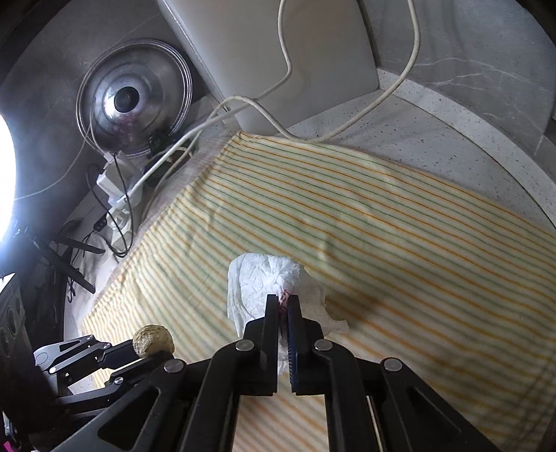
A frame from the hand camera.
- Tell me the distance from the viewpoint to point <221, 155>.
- 33.9 cm
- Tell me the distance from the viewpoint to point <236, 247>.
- 23.9 cm
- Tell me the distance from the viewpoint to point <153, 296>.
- 24.0 cm
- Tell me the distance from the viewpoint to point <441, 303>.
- 14.0 cm
